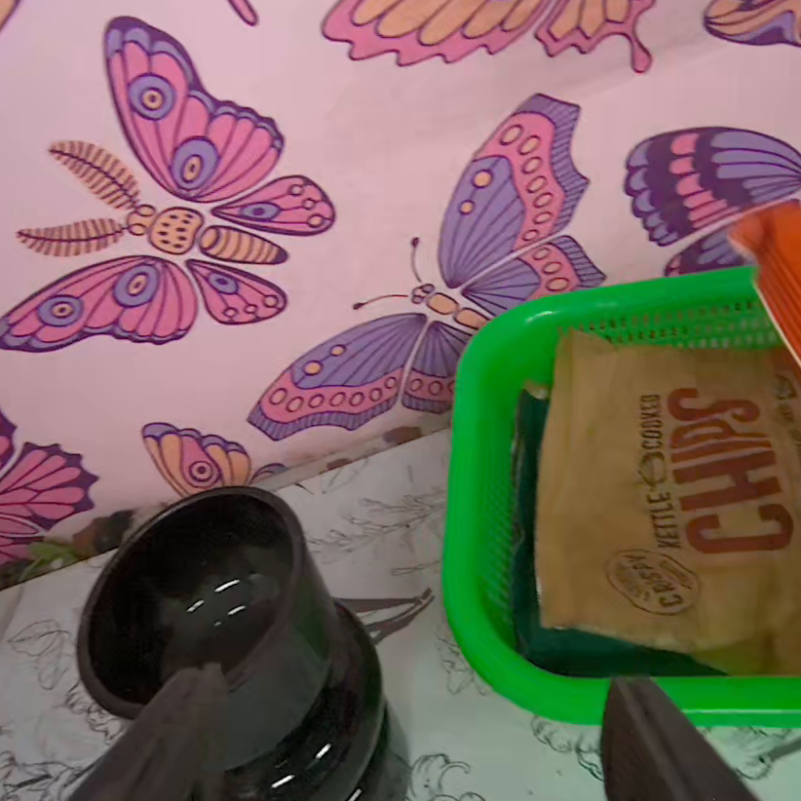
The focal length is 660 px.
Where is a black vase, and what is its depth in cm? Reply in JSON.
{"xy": [209, 591], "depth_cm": 30.4}
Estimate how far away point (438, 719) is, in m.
0.364
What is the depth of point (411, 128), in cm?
44.0
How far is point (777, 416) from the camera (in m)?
0.375
